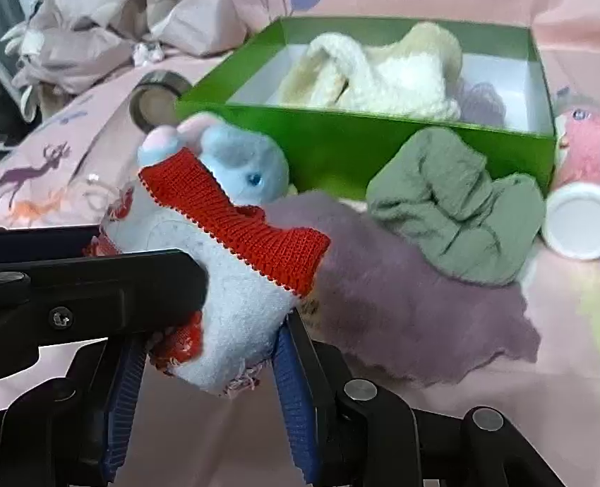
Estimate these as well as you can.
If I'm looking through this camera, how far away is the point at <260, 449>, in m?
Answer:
0.187 m.
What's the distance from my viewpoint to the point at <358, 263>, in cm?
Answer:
It's roughly 20.3 cm from the lens.
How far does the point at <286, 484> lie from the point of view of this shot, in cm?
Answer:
17.4 cm or so.
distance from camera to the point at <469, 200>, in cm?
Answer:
About 22.8 cm.
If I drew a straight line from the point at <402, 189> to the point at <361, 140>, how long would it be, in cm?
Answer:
Estimated: 4.9 cm.
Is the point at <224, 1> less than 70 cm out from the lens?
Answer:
yes
